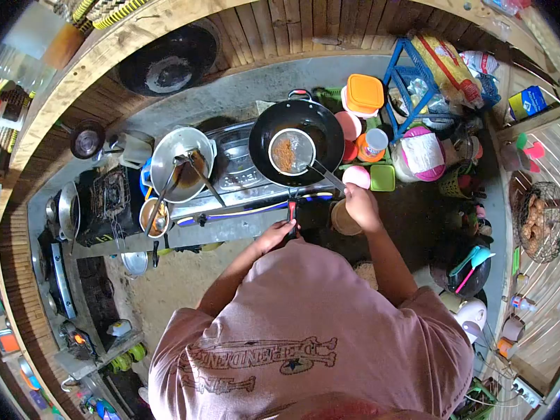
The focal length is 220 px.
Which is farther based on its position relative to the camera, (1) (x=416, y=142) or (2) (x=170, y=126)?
(2) (x=170, y=126)

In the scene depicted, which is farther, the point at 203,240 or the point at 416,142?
the point at 203,240

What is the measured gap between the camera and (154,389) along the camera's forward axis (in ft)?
0.567

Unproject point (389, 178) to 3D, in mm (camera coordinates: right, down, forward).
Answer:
(451, -134, 796)

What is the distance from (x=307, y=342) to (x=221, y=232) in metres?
0.774

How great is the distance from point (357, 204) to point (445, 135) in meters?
0.741

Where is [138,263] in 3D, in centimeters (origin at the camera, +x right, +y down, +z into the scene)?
(-122.9, 44.8, 152.5)

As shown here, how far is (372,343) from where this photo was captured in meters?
0.206

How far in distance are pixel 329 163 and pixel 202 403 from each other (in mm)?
678

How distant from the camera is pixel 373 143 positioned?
70.0cm

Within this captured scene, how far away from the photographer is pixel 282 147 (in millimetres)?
693

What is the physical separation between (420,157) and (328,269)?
0.576 meters

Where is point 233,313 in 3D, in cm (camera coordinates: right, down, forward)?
(-7.1, 15.6, 29.4)

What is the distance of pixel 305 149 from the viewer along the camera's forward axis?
0.674 metres

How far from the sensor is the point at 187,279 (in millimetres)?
1649

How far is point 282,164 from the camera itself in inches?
27.56

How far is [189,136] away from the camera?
753mm

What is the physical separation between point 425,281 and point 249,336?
3.090 feet

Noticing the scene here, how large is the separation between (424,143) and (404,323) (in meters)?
0.689

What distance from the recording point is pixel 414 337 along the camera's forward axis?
0.663ft
